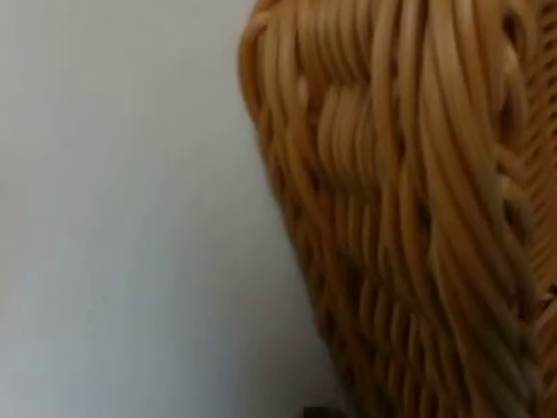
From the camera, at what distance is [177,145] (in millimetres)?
159

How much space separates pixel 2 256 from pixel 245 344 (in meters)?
0.060

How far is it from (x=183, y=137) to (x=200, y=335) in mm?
40

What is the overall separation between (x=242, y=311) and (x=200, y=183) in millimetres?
31

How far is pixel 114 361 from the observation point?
0.519 feet

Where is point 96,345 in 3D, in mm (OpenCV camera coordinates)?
(-33, 25, 155)

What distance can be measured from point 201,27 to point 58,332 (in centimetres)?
6.0

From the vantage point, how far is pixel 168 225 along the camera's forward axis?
161mm

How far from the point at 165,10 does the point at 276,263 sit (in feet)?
0.194

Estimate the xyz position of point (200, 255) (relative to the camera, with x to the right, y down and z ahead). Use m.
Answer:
(-0.015, 0.009, 0.167)

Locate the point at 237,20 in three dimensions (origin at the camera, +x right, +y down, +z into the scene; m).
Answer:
(-0.008, -0.036, 0.164)

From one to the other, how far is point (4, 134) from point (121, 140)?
21mm

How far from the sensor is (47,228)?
5.66 inches

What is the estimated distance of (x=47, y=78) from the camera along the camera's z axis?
139mm

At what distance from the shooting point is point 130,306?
158 millimetres

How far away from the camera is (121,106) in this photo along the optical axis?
14.9 cm

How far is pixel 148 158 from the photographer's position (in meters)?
0.155

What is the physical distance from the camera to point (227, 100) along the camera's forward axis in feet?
0.543
